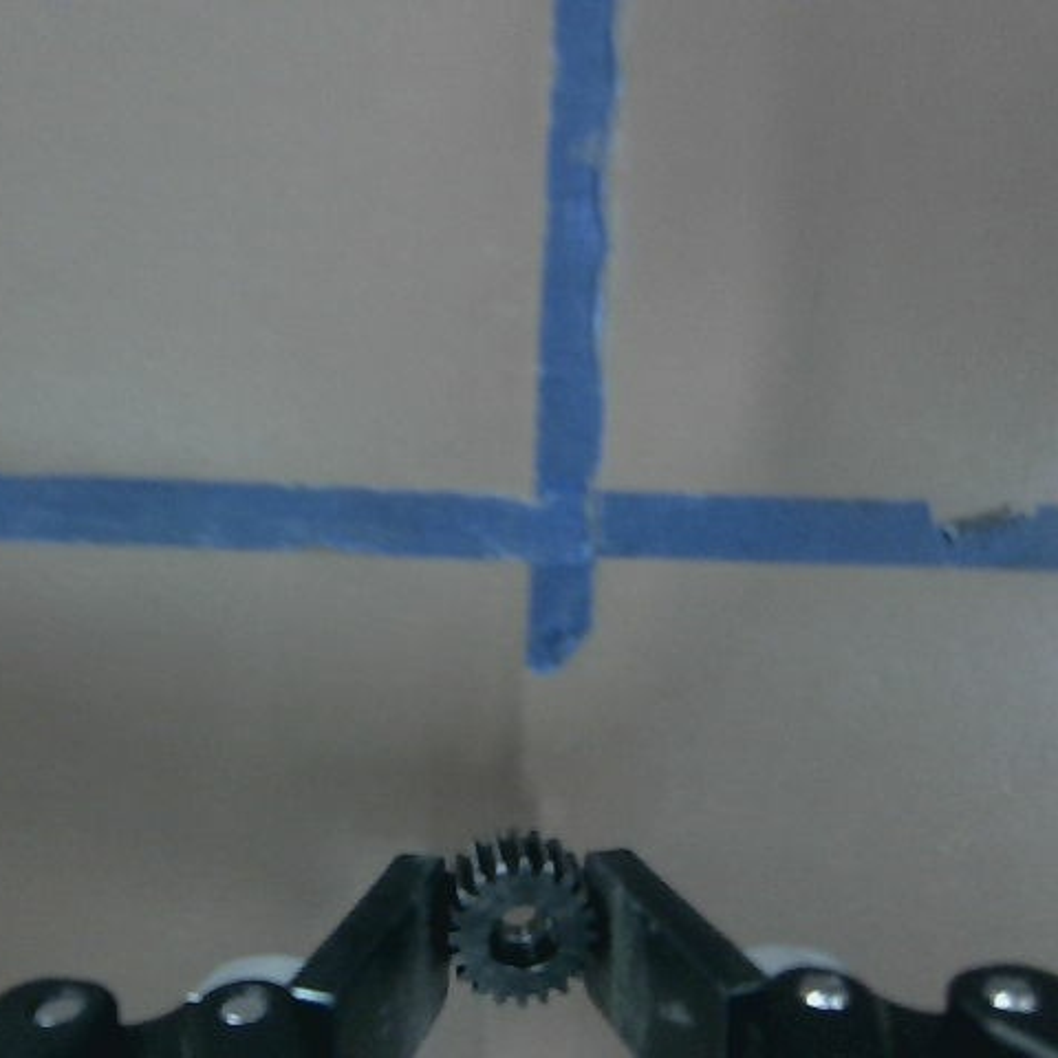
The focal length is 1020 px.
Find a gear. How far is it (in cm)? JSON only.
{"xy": [525, 924], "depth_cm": 14.4}
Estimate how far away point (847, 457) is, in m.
0.165
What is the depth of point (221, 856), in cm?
17.3
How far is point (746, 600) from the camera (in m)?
0.168
